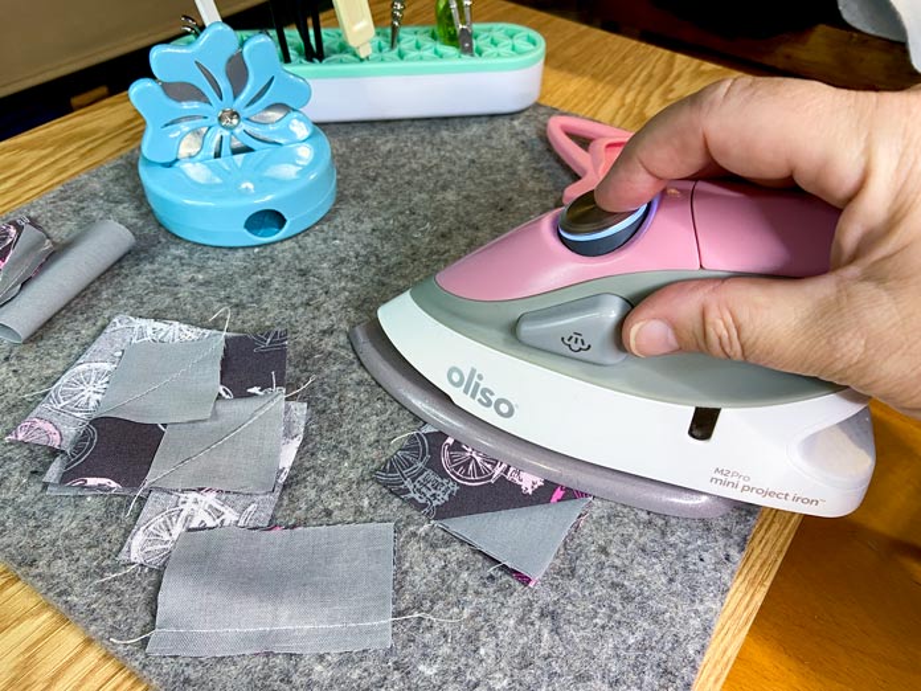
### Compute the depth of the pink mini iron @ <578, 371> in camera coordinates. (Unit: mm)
327 millimeters

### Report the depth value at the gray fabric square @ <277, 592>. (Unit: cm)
30.6 centimeters

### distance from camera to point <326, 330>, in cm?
38.3 centimeters

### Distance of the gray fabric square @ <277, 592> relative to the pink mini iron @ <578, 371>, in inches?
4.1 inches

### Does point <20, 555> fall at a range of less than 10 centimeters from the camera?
no

